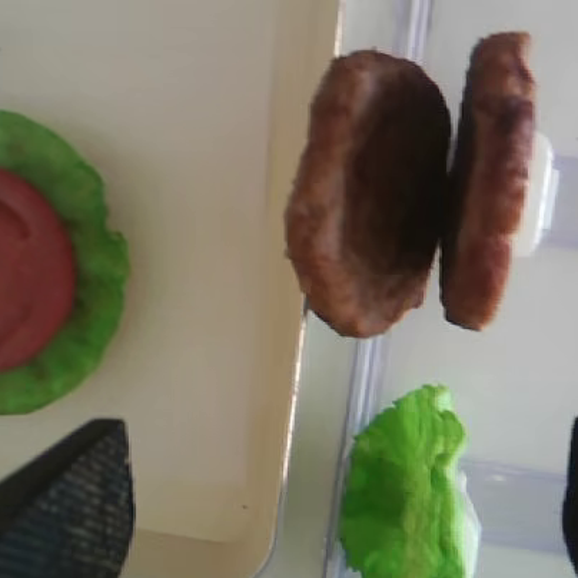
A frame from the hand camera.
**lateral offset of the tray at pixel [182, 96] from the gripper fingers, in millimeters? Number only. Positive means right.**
-64

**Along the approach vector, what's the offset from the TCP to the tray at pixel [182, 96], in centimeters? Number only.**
18.1

